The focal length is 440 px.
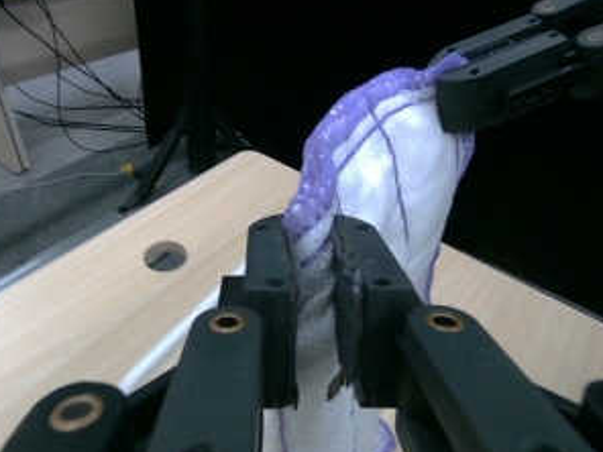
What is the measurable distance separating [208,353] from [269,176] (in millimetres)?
592

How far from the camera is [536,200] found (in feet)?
3.403

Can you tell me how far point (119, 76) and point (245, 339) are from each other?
234.5 centimetres

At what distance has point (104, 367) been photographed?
15.32 inches

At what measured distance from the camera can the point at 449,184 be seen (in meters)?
0.152

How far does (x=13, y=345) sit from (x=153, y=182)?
45.11 inches

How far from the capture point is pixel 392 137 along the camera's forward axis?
0.137 metres

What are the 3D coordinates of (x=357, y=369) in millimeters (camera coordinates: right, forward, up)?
(10, 78, -25)

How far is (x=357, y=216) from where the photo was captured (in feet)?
0.397

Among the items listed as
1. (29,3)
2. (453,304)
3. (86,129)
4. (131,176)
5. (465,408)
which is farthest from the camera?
(86,129)

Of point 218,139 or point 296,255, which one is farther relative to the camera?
point 218,139

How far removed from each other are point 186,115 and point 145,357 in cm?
120.1

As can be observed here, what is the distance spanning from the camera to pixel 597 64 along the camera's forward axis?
0.137 metres

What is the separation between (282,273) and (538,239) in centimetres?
115.1

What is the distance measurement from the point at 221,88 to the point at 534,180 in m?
0.990

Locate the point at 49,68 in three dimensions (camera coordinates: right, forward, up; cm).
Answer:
(-85.9, 144.3, 54.0)

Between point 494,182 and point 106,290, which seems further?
point 494,182

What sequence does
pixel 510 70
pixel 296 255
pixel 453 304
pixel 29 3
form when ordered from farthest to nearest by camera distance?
pixel 29 3 → pixel 453 304 → pixel 510 70 → pixel 296 255

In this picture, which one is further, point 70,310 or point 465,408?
point 70,310

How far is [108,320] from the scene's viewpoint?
0.426 m

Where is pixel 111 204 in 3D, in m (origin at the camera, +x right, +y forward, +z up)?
(-0.656, 1.480, 0.074)

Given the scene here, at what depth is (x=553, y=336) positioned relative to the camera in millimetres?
486

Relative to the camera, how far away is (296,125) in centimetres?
137.0
